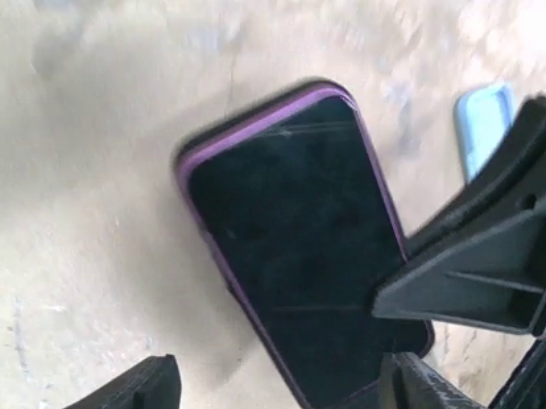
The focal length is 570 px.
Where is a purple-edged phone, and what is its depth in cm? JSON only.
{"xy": [277, 172], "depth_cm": 20.8}
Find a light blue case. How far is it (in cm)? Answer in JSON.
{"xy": [483, 106], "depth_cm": 47.0}
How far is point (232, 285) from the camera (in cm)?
22.7
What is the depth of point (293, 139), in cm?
20.4
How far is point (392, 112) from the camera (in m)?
0.392
